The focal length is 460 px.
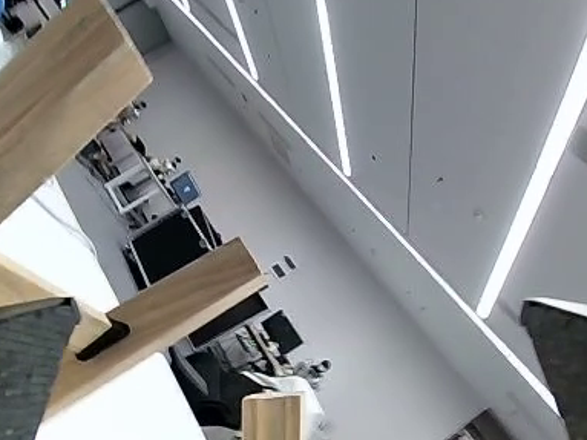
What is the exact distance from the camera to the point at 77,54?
0.156 m

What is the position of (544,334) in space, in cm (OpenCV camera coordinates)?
(4.3, 2.0, 7.8)

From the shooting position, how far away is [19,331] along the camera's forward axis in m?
0.069

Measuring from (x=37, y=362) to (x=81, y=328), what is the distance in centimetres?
18.7

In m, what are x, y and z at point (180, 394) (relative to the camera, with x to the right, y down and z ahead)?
(-0.211, 0.324, 0.825)

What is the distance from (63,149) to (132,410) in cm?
52.6

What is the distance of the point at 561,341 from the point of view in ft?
0.238

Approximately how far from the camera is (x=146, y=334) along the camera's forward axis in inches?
10.62

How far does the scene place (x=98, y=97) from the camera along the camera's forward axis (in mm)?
158

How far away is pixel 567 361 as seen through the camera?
0.071 metres

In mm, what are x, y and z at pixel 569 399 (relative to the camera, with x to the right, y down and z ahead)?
(43, 28, 70)

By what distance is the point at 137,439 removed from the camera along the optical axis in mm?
542

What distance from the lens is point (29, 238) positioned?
664mm

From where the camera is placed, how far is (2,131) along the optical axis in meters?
0.155

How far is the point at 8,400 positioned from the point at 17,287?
15.4cm
